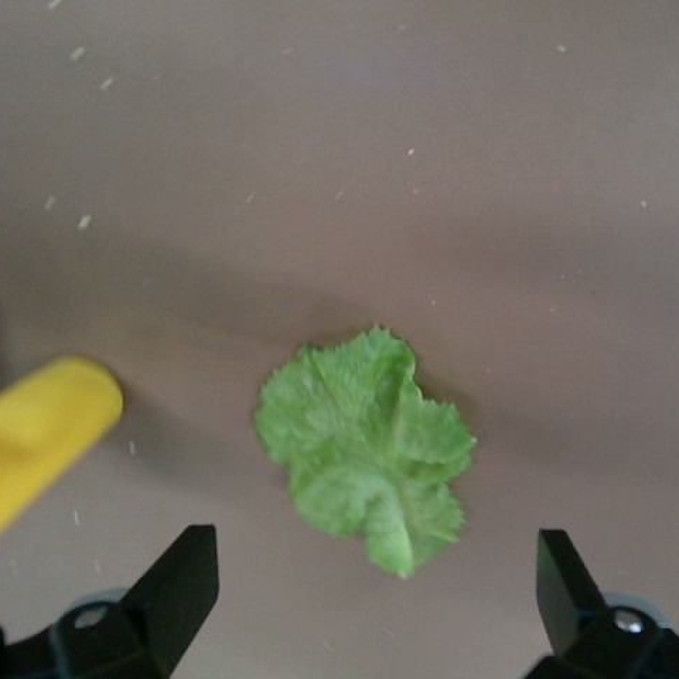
Question: How far should you strafe to line up with the lettuce?
Answer: 1.4cm left

Question: In the camera on the hand, the yellow squeeze bottle is how much up or down from the gripper center line?
Answer: 1.0cm up

Question: What distance along the pointing axis separates the jaws from the yellow squeeze bottle?
Answer: 8.4cm

Question: How far forward is the lettuce, measured from the fingertips along where the gripper points?
Answer: 14.7cm

